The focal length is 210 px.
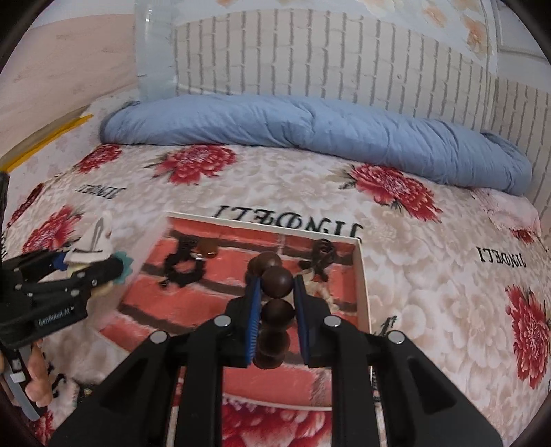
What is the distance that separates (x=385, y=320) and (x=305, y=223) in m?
0.218

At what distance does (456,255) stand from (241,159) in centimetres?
60.9

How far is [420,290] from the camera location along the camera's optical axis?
267mm

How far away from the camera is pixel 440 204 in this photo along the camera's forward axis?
46.6 cm

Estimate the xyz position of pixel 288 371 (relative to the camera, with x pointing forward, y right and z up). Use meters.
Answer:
(0.193, 0.013, -0.161)

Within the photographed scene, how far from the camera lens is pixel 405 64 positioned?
655 mm

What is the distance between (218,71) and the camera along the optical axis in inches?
34.46

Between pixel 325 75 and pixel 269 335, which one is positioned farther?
pixel 325 75

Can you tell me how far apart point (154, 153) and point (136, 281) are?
0.583 meters

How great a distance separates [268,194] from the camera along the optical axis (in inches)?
17.87

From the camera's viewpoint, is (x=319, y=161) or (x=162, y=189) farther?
(x=319, y=161)

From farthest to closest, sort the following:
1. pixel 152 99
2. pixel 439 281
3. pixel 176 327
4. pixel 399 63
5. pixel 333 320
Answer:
pixel 152 99
pixel 399 63
pixel 439 281
pixel 176 327
pixel 333 320

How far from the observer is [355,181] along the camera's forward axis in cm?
52.5

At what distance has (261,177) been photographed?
0.512m

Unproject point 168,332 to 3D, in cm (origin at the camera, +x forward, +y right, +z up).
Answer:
(21.4, -13.4, -13.3)

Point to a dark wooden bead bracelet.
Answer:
[275, 281]

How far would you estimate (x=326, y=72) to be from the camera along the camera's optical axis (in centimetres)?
80.0

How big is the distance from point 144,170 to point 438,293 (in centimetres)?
79.1
